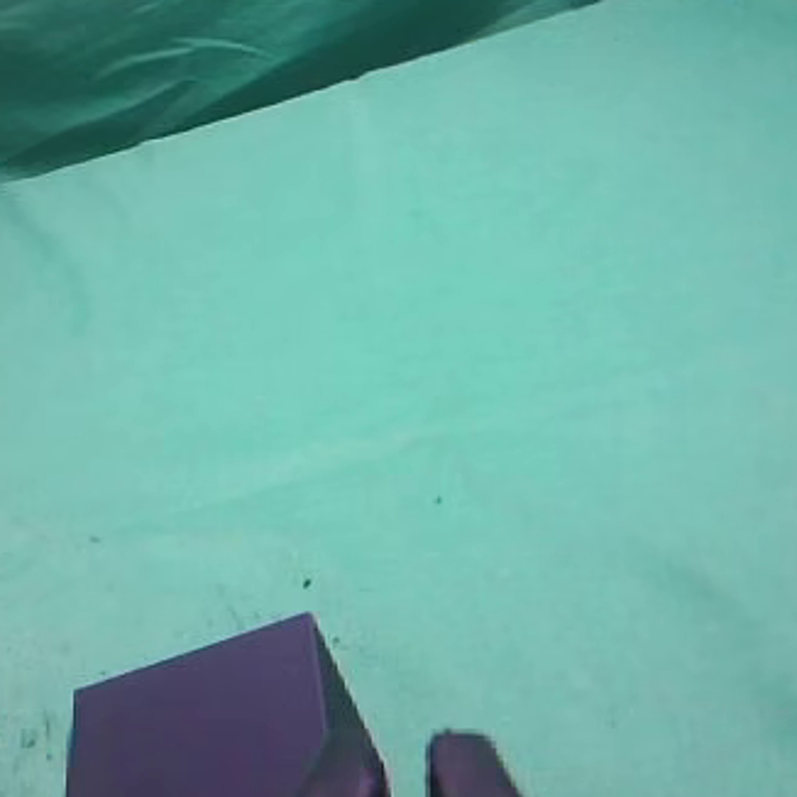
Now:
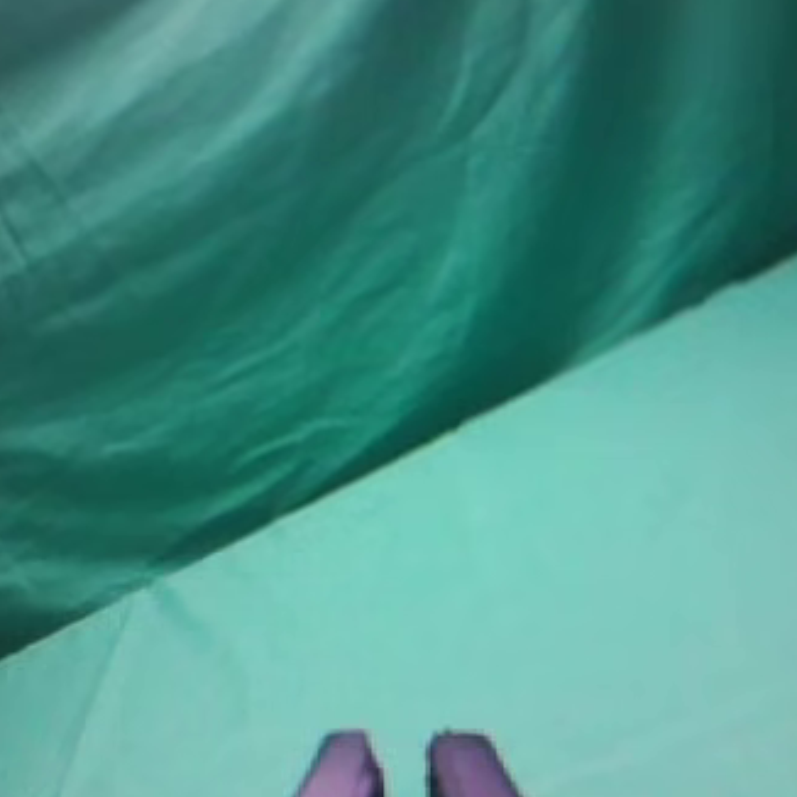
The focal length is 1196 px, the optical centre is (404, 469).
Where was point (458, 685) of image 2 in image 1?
[320, 332]
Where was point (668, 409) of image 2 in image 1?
[587, 90]
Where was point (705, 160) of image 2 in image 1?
out of view
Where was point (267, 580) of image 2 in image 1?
[126, 202]
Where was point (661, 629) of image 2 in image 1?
[541, 305]
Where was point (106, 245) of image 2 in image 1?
out of view
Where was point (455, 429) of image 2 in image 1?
[355, 78]
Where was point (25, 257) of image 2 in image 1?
out of view
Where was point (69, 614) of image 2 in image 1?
out of view
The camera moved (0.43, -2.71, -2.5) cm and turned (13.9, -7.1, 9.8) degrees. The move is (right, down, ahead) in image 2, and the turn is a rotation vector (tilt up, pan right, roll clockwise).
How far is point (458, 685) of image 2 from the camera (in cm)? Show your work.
Match in image 1: (320, 332)
Lens distortion: small
With the camera's turn undone = (320, 332) rotated by (-13.9, 7.1, -9.8) degrees = (471, 626)
Shift in y = 626 − 685 = -59 px
Pixels from centre = 626 − 469 = 157 px
Depth = (focal length × move down − pixels from centre × move ahead) / shift = (1196 × (-2.71) − 157 × (-2.5)) / (-59) = (-3241.16 − (-392.5)) / (-59) = -2848.66 / (-59) = 48.3 cm
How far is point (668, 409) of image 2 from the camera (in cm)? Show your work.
Match in image 1: (587, 90)
Lens distortion: small
With the camera's turn undone = (587, 90) rotated by (-13.9, 7.1, -9.8) degrees = (688, 349)
Shift in y = 349 − 409 = -60 px
Pixels from centre = 349 − 469 = -120 px
Depth = (focal length × move down − pixels from centre × move ahead) / shift = (1196 × (-2.71) − (-120) × (-2.5)) / (-60) = (-3241.16 − 300) / (-60) = -3541.16 / (-60) = 59.0 cm
